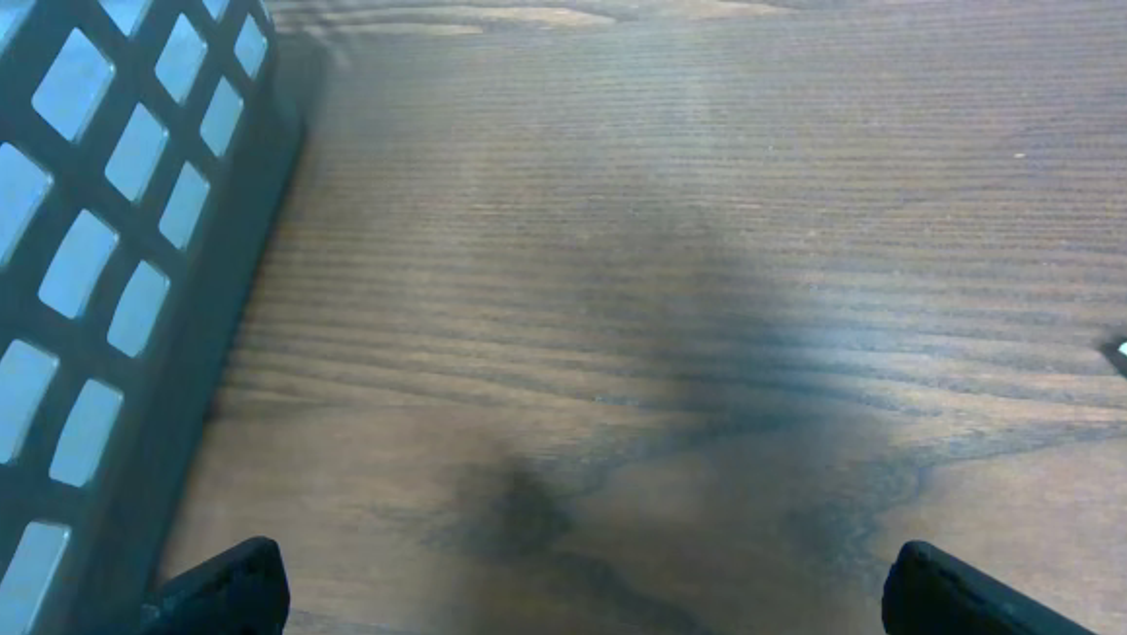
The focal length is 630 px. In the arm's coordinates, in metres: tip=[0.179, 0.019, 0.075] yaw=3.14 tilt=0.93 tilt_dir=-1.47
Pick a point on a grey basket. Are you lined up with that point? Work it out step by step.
Grey basket: at (129, 125)
Where the gripper would land if lowered vertically: (616, 616)
Offset right in the image ≈ -0.118 m
Offset up in the image ≈ 0.112 m
Image right, in the arm's axes = (cos(yaw), sin(yaw)) = (cos(3.14), sin(3.14)) = (-1.000, 0.002)
Image up, in the arm's axes = (-sin(yaw), cos(yaw)) = (-0.002, -1.000)
Move = offset right · image right + offset up · image up = -0.118 · (-1.000, 0.002) + 0.112 · (-0.002, -1.000) = (0.118, -0.112) m
Target = tip + move = (0.179, 0.019) + (0.118, -0.112) = (0.297, -0.093) m
Distance to move = √(0.118² + (-0.112)²) = 0.163 m
Lined up (within 0.02 m)? 0.163 ≥ 0.02, so no
